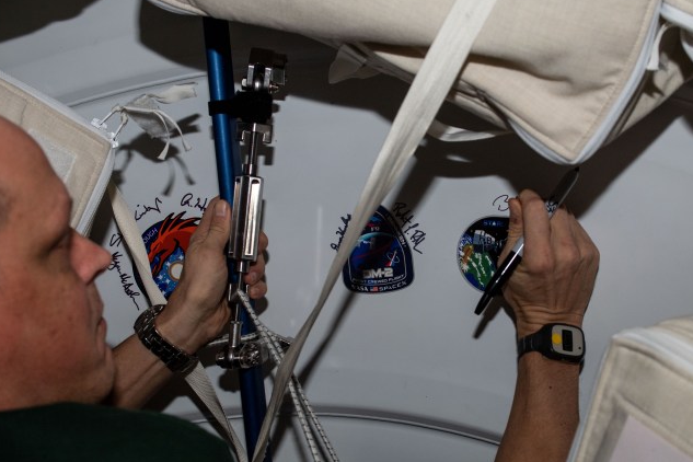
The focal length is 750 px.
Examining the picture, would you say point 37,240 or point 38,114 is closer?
point 37,240

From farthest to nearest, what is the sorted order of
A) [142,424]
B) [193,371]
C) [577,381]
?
1. [193,371]
2. [577,381]
3. [142,424]

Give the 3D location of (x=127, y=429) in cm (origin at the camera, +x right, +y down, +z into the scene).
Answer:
(-18, 16, 62)

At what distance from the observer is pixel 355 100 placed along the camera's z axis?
38.1 inches

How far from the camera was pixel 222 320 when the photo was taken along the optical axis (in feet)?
3.47

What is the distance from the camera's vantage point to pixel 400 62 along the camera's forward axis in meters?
0.73

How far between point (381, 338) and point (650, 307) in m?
0.38

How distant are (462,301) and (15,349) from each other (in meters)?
0.55

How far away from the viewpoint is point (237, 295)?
972 millimetres

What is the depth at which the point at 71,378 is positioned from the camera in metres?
0.73

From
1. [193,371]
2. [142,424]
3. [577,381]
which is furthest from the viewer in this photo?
[193,371]

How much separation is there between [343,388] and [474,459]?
0.23 metres

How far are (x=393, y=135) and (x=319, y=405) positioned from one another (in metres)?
0.63

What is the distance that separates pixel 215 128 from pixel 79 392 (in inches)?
14.4

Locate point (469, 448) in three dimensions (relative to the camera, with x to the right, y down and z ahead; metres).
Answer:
(0.18, 0.33, 1.10)

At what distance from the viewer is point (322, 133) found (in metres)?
0.99

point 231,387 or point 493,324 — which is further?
point 231,387

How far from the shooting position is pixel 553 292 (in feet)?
2.85

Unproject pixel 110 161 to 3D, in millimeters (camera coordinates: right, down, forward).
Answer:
(-281, -82, 919)

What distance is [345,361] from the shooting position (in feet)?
3.64

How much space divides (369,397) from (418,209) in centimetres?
32

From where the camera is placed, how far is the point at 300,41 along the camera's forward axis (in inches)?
37.3
